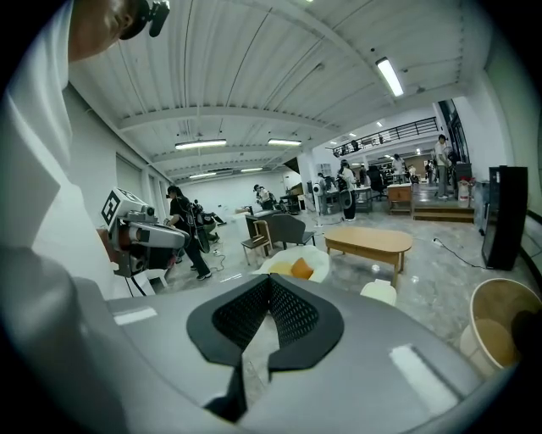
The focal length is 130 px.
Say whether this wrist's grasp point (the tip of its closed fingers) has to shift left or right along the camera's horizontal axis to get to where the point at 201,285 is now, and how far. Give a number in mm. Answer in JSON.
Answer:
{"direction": "left", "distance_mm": 1028}

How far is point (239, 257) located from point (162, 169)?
430.8 centimetres

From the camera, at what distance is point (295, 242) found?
1.580m

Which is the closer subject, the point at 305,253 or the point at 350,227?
the point at 305,253

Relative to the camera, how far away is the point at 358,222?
9.194 ft

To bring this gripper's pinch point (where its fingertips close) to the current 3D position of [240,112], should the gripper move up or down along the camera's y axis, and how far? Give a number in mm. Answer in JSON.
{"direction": "up", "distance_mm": 1967}

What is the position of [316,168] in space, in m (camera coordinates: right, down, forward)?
(1.841, -1.799, 4.902)

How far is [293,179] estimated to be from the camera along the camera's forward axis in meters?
5.447

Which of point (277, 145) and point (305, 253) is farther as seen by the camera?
point (277, 145)

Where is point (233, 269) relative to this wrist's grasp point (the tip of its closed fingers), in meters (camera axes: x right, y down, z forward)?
(-0.630, 0.903, 1.883)

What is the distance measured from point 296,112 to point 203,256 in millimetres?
4033

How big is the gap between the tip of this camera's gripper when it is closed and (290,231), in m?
1.489

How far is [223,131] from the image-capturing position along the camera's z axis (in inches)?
109.93

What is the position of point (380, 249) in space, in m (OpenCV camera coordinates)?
(0.944, 0.323, 0.878)

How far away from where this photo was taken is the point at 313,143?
4364mm

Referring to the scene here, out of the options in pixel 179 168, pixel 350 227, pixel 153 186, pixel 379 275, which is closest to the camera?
pixel 379 275

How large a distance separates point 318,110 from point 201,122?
8.779 feet

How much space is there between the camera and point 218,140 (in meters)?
2.580

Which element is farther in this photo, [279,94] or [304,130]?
[304,130]

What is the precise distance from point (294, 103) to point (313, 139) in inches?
91.99

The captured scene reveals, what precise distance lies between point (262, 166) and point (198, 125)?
330.5 centimetres

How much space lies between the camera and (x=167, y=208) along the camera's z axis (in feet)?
13.717

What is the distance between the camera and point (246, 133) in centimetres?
315.8

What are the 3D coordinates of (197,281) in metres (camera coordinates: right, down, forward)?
(-1.165, 1.104, 1.711)

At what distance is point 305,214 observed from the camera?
4938 millimetres

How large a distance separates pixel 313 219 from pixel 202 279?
3437 mm

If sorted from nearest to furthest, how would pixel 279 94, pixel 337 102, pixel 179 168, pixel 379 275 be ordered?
pixel 379 275, pixel 279 94, pixel 337 102, pixel 179 168
